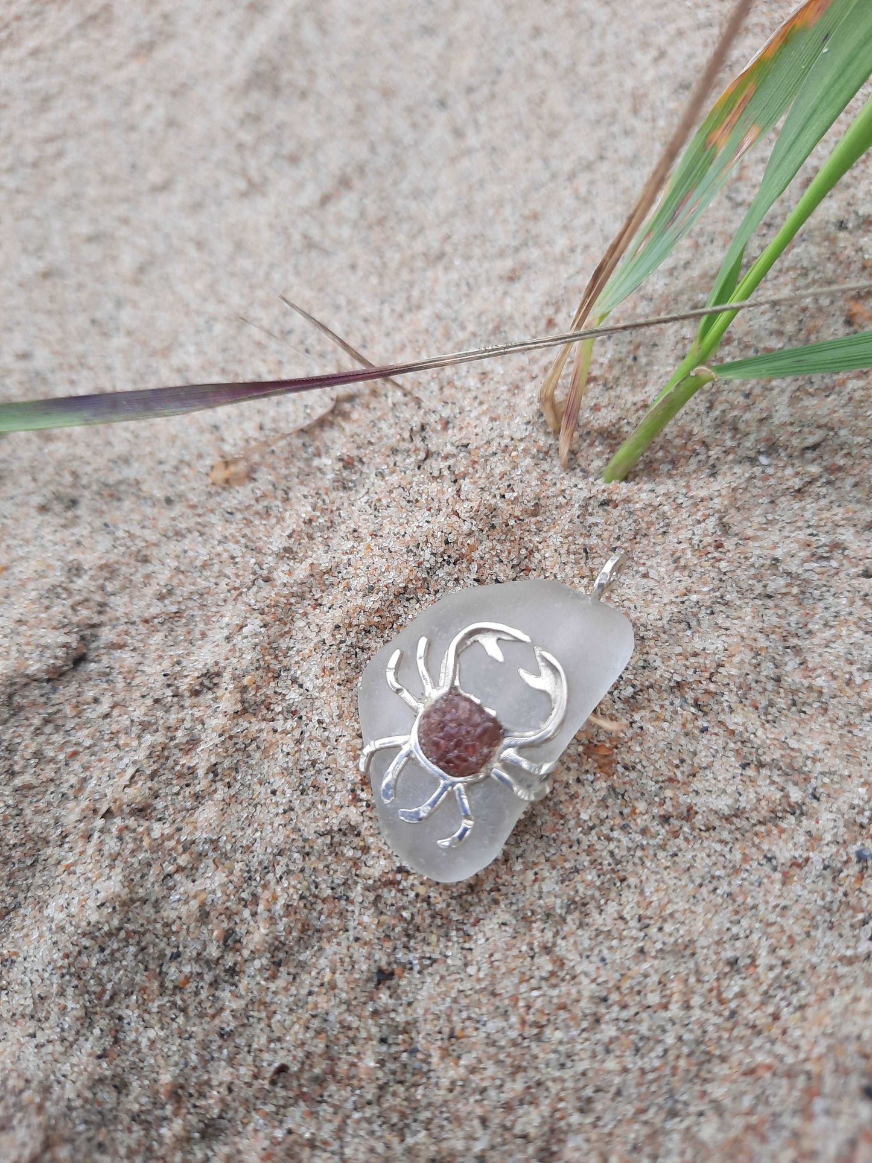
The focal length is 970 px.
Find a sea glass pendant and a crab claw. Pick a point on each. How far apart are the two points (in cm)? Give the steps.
Sea glass pendant: at (483, 713), depth ≈ 10.2 cm
Crab claw: at (484, 638), depth ≈ 10.5 cm
Difference in the image plane ≈ 0.8 cm
Depth difference = 10.5 − 10.2 = 0.3 cm
Straight-line distance = √(difference in the image plane² + depth difference²) = √(0.8² + 0.3²) = 0.9 cm
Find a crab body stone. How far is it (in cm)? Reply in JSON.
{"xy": [459, 735], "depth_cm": 10.1}
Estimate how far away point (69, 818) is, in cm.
10.8
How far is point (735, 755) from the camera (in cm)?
10.4
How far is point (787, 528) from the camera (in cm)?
11.1
